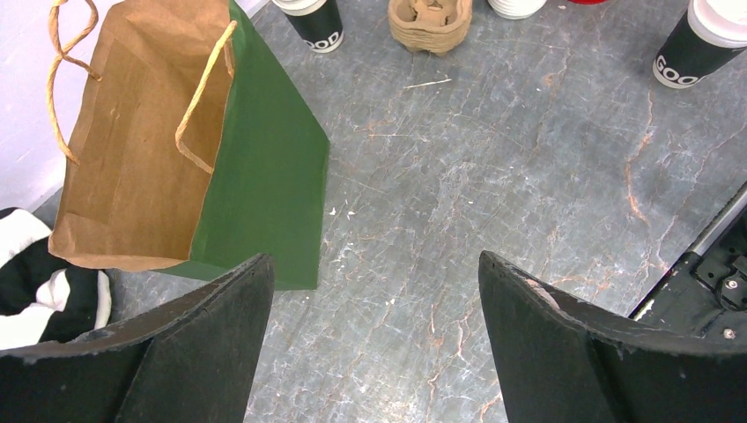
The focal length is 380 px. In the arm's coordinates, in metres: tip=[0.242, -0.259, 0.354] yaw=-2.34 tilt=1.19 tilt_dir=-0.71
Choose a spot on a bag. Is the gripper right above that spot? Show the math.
Bag: at (193, 198)
Spot straight below the gripper: (417, 310)
Gap right in the image: about -0.234 m
Gap up in the image: about 0.113 m
Image right, in the arm's axes = (cos(yaw), sin(yaw)) = (cos(-2.34), sin(-2.34)) = (-0.696, -0.718)
Image up, in the arm's axes = (-sin(yaw), cos(yaw)) = (0.718, -0.696)
Move = gap right * image right + gap up * image up = -0.234 * (-0.696, -0.718) + 0.113 * (0.718, -0.696) = (0.244, 0.089) m
Goal = tip + move = (0.242, -0.259) + (0.244, 0.089) = (0.486, -0.170) m
Distance to move = sqrt(0.244^2 + 0.089^2) = 0.260 m
Lined up (within 0.02 m)? 0.260 >= 0.02, so no
